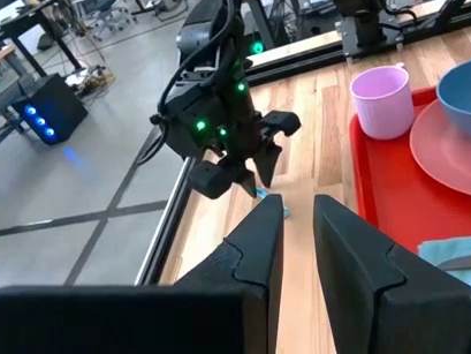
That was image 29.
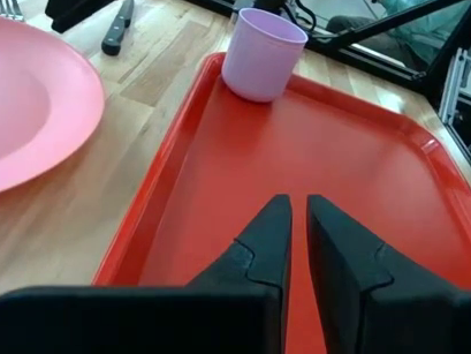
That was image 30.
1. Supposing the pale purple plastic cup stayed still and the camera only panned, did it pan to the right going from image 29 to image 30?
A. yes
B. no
A.
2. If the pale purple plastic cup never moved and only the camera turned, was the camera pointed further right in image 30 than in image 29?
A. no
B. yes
B.
